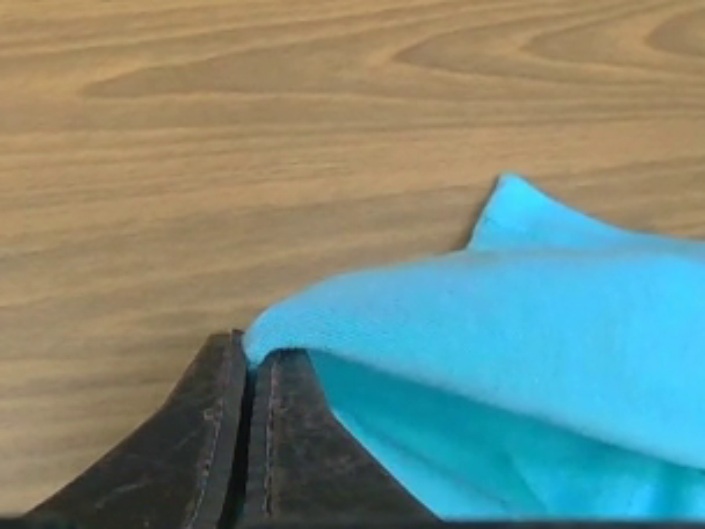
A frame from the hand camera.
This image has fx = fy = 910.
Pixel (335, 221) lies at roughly 0.275 m from the camera.
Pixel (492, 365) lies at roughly 0.215 m from the camera.
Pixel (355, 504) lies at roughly 0.081 m from the camera.
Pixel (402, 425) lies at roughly 0.240 m from the camera.
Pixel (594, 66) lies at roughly 0.309 m from the camera.
